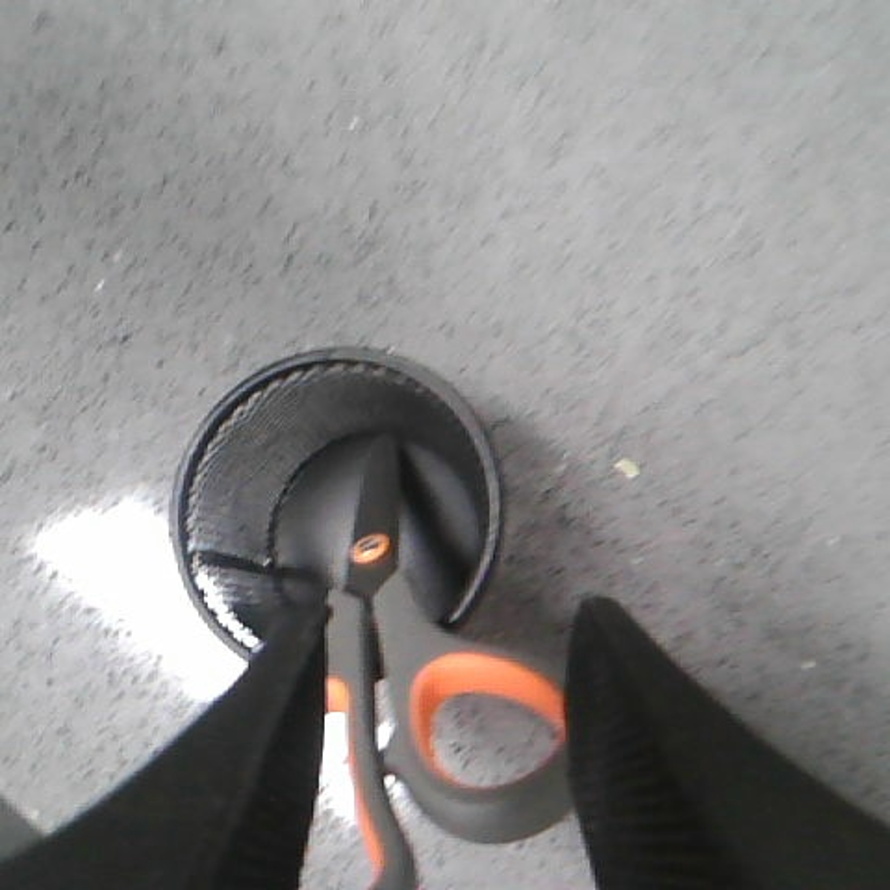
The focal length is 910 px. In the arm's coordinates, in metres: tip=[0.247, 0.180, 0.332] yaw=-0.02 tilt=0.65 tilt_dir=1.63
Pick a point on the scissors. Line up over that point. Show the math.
Scissors: at (377, 616)
Spot straight below the gripper: (481, 682)
Offset right in the image: about -0.024 m
Offset up in the image: about 0.016 m
Image right, in the arm's axes = (cos(yaw), sin(yaw)) = (cos(-0.02), sin(-0.02)) = (1.000, -0.020)
Image up, in the arm's axes = (-sin(yaw), cos(yaw)) = (0.020, 1.000)
Move = offset right * image right + offset up * image up = -0.024 * (1.000, -0.020) + 0.016 * (0.020, 1.000) = (-0.024, 0.016) m
Goal = tip + move = (0.247, 0.180) + (-0.024, 0.016) = (0.223, 0.196) m
Length of the move = sqrt((-0.024)^2 + 0.016^2) = 0.029 m
Lined up before the move (within 0.02 m)? 0.029 >= 0.02, so no
